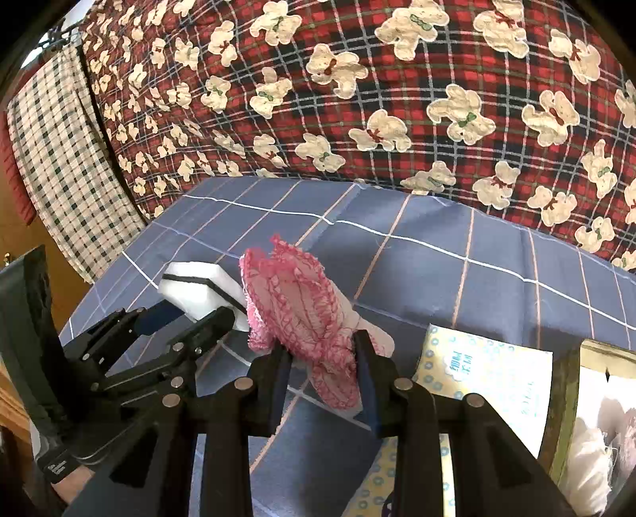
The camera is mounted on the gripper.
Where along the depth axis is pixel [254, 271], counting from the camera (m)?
0.12
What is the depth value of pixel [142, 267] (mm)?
310
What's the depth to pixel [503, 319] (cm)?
17
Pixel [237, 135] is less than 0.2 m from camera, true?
No
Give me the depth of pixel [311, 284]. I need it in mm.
117
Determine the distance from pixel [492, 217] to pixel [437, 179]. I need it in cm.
9
